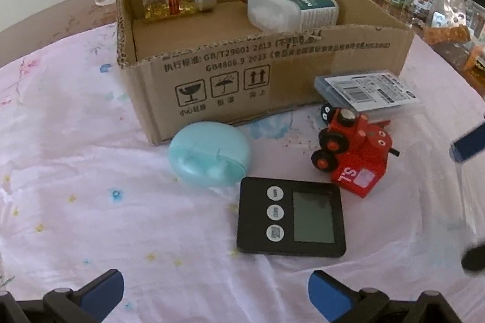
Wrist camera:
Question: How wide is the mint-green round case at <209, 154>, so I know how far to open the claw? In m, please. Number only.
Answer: 0.055

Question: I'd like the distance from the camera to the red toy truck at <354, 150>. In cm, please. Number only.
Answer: 16.1

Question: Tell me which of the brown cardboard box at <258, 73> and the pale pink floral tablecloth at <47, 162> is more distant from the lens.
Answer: pale pink floral tablecloth

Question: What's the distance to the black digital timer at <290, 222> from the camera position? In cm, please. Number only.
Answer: 17.1

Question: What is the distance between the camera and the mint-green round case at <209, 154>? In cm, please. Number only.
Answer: 18.3

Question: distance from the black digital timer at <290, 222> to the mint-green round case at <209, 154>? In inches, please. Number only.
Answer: 2.7

